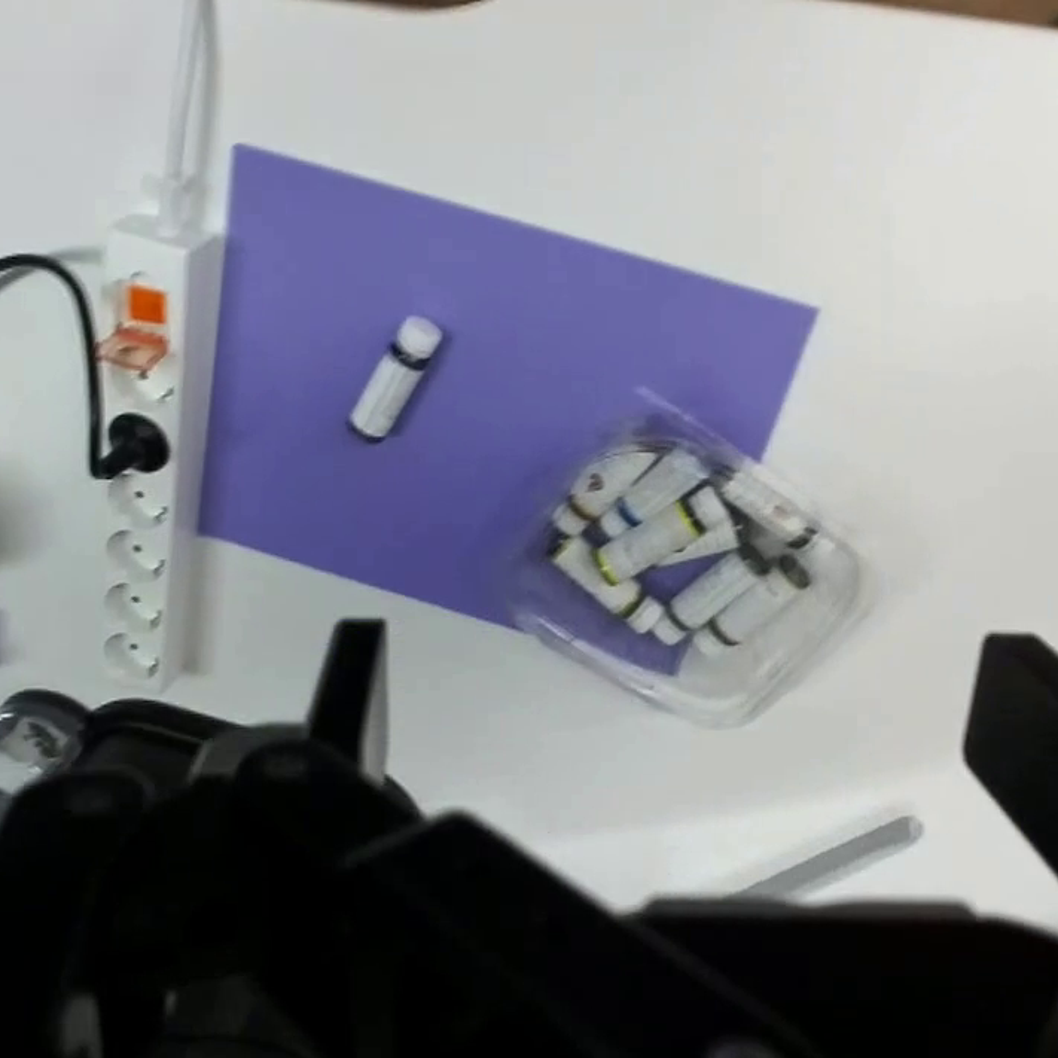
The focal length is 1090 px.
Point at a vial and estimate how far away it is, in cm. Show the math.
Position in the image: (420, 337)
Edges: (363, 436), (427, 320)
Size in pixels = √((427 − 363)² + (436 − 320)²) = 132 px
Physical size ≈ 7.8 cm
Distance from the camera = focal length × physical size ÷ size in pixels = 1090 × 7.8 ÷ 132 = 64.4 cm
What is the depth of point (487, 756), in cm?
77.8
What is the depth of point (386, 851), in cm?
9.4
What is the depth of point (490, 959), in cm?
8.1
